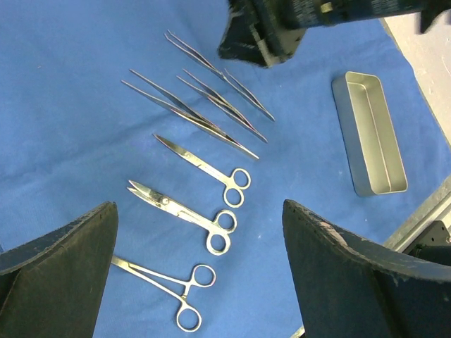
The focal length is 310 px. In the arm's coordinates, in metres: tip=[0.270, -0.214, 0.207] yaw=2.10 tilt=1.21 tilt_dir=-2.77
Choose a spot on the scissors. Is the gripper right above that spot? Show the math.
Scissors: pixel (132, 267)
Going straight down, the gripper lands at: (130, 237)
Error right in the image ≈ 0.005 m
Error up in the image ≈ -0.032 m
Image right, in the arm's axes = (cos(yaw), sin(yaw)) = (cos(2.10), sin(2.10)) = (-0.505, 0.863)
Image up, in the arm's axes = (-sin(yaw), cos(yaw)) = (-0.863, -0.505)
Move = error right × image right + error up × image up = 0.005 × (-0.505, 0.863) + (-0.032) × (-0.863, -0.505) = (0.025, 0.020) m
New position = tip + move = (0.270, -0.214) + (0.025, 0.020) = (0.295, -0.194) m
Distance to move = √(0.025² + 0.020²) = 0.032 m
Lined up (within 0.02 m)? 0.032 ≥ 0.02, so no
